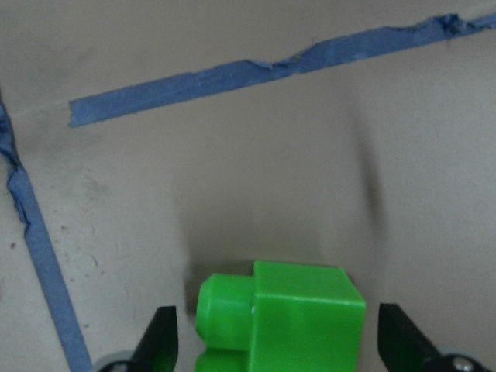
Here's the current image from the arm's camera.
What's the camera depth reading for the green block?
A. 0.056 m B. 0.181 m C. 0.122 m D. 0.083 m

C.

